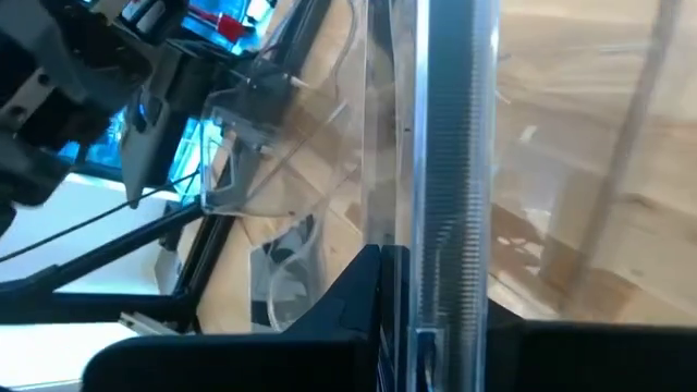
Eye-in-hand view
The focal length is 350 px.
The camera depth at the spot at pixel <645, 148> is 19.0 centimetres.
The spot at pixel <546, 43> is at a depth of 24.3 centimetres.
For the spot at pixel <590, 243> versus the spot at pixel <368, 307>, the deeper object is the spot at pixel <590, 243>.
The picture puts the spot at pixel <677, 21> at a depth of 19.1 centimetres.
